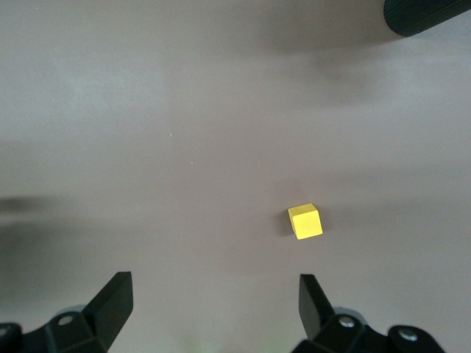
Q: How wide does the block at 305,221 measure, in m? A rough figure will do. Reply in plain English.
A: To fit around the block at 305,221, the fingers should spread 0.06m.
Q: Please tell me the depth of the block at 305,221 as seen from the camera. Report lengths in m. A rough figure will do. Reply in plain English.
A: The block at 305,221 sits 0.54m from the camera.
